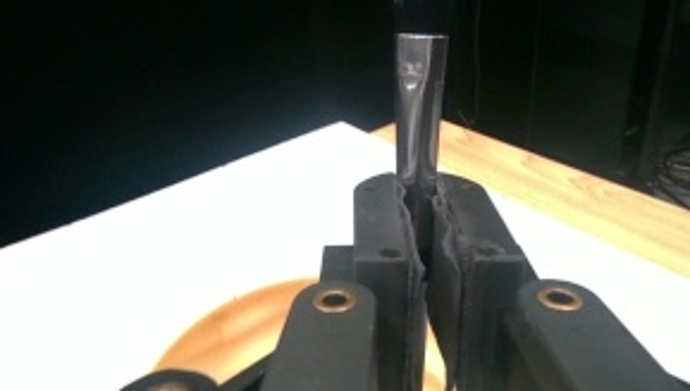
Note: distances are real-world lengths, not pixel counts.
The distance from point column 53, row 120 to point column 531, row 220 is 90.1 centimetres.
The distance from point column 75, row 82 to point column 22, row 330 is 76.5 centimetres.
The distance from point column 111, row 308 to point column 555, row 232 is 27.0 centimetres.
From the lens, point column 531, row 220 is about 33.1 centimetres away.
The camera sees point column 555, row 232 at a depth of 31.8 centimetres.
